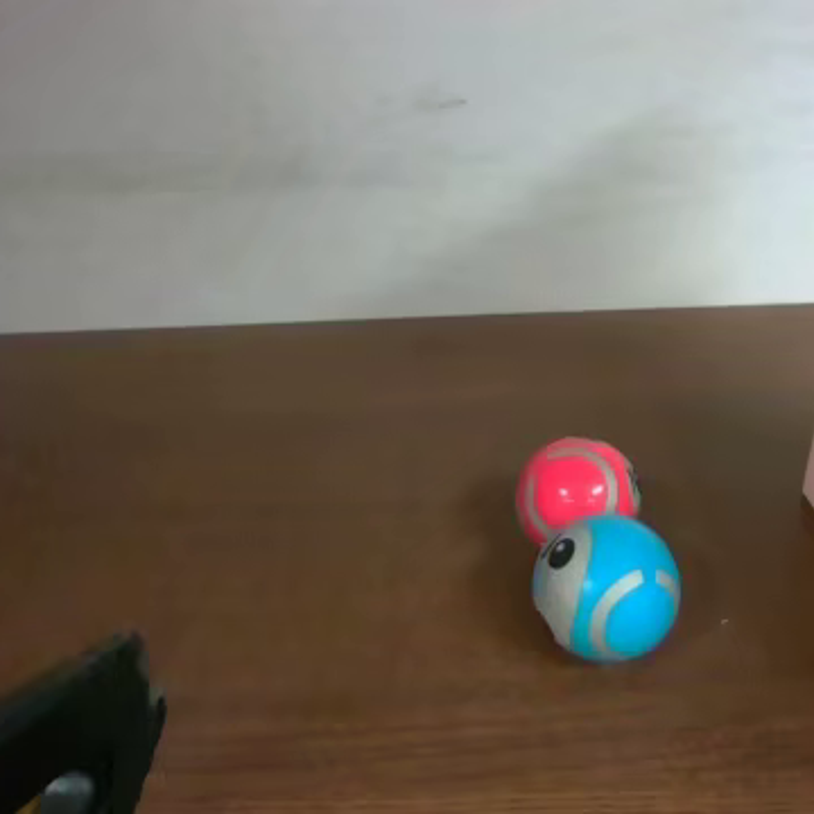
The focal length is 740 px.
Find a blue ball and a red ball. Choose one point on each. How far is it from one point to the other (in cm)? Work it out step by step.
Blue ball: at (604, 579), depth ~ 27.6 cm
Red ball: at (579, 475), depth ~ 33.1 cm
Offset across the image ~ 3.4 cm
Depth offset = 33.1 - 27.6 = 5.5 cm
Distance = sqrt(offset across the image**2 + depth offset**2) = sqrt(3.4**2 + 5.5**2) = 6.5 cm
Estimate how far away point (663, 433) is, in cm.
45.8
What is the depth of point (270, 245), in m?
0.595
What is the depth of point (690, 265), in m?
0.613
